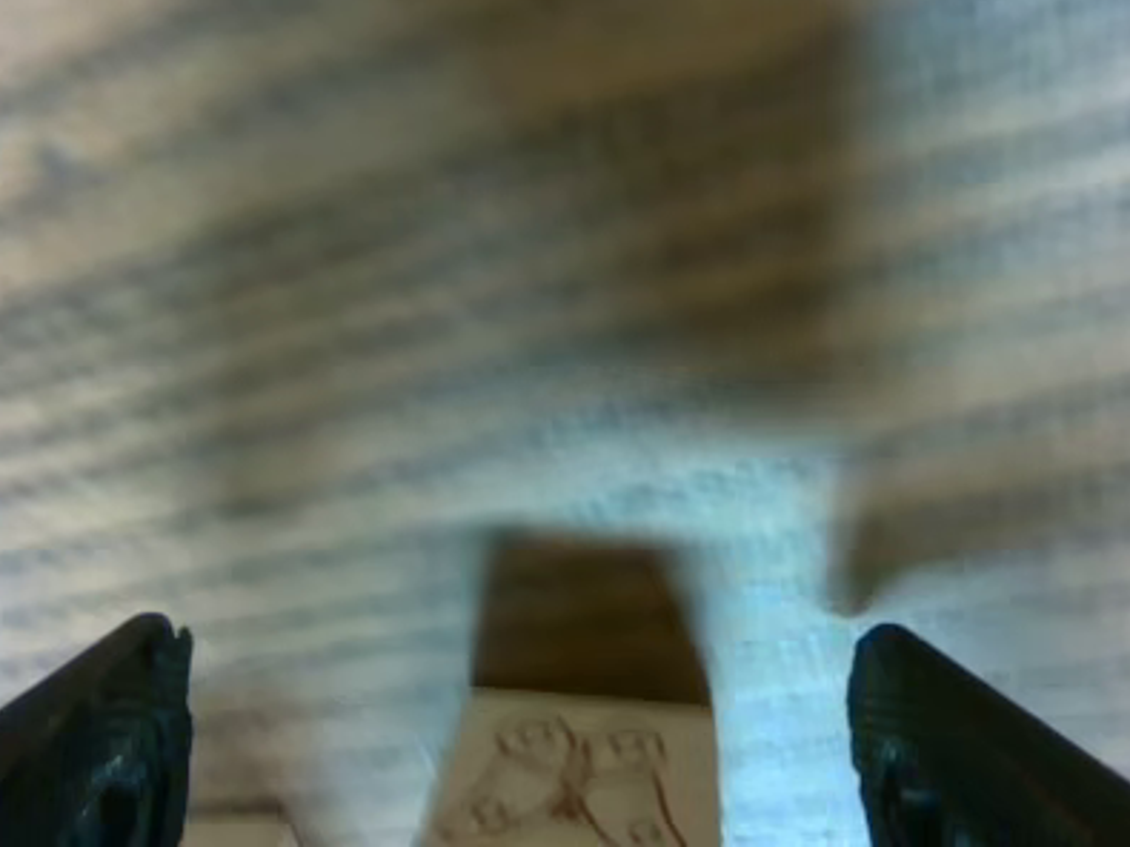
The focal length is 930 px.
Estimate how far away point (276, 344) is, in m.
0.103
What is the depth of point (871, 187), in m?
0.089
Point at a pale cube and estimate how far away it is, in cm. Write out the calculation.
Pixel: (567, 785)
Edges: (447, 768), (713, 768)
Size in pixels = 713 − 447 = 266 px
Physical size ≈ 2.9 cm
Distance = focal length × physical size ÷ size in pixels = 930 × 2.9 ÷ 266 = 10.1 cm
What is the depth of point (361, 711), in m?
0.119
